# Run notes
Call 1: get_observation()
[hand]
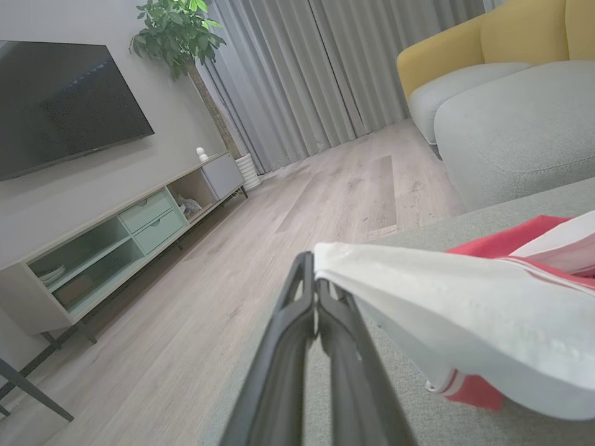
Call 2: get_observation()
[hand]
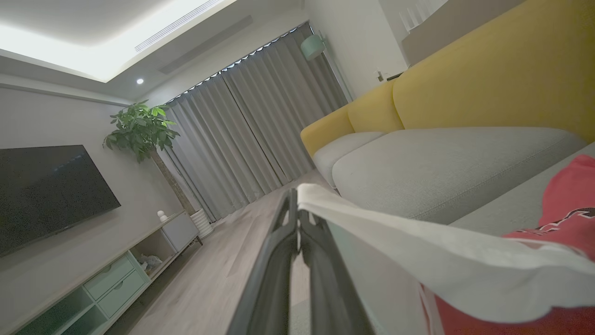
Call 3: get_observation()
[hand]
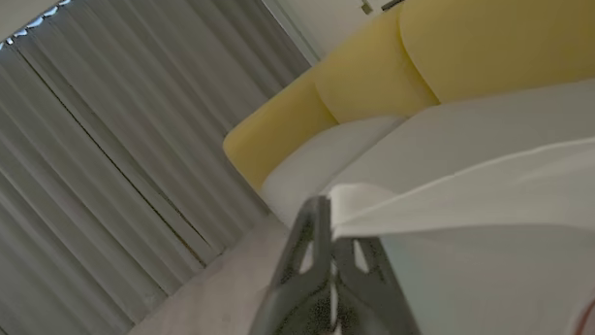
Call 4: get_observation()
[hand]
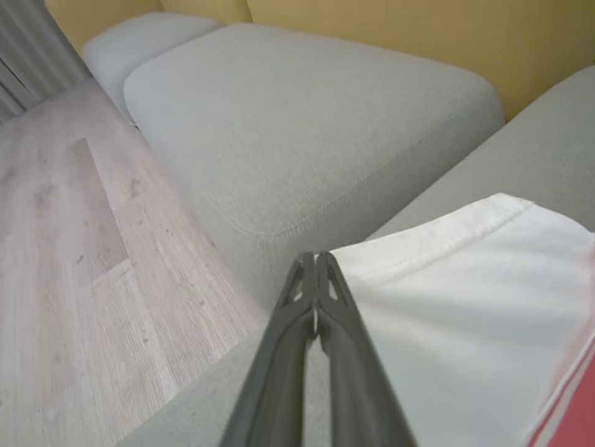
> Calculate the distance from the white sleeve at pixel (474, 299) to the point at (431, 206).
0.14m
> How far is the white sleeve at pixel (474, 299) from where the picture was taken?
0.23m
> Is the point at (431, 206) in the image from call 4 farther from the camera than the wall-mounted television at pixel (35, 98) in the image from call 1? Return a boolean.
false
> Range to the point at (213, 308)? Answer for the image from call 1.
1.28m
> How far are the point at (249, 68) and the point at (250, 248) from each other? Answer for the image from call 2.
2.80m
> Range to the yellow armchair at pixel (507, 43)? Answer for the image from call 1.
1.76m
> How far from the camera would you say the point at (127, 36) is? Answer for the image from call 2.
2.49m
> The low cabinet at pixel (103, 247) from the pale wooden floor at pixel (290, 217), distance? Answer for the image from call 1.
1.11m
